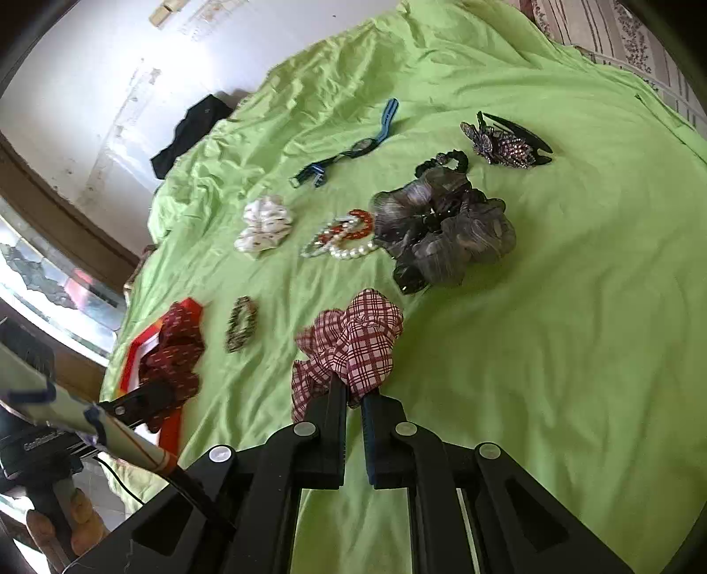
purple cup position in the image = no purple cup in this image
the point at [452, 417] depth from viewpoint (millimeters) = 136
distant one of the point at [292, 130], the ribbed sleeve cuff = not found
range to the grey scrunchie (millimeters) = 153
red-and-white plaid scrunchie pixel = [354, 340]
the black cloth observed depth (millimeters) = 573
